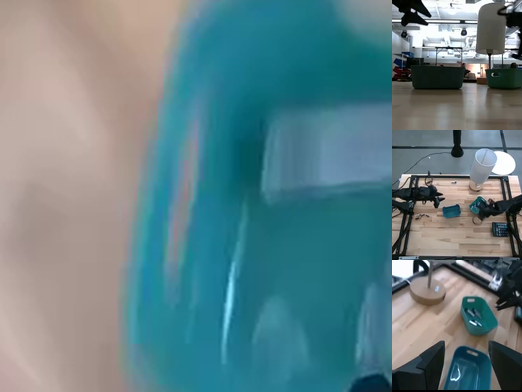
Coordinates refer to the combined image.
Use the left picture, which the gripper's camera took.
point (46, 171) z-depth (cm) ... 22.2
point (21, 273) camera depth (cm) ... 21.5
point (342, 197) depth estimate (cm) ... 20.8
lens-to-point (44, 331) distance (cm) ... 21.1
